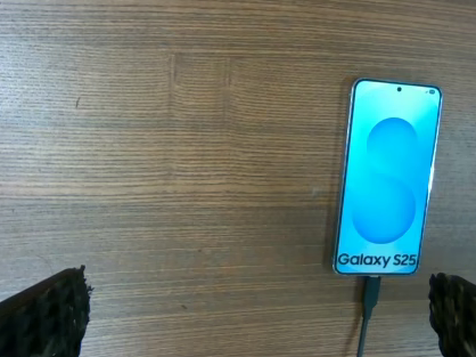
Query: Longest side of the phone — how long?
A. 6in
B. 9in
C. 3in
D. 15in
Result: A.
Query: Depth estimate for the phone, please.
A. 10in
B. 18in
Result: A.
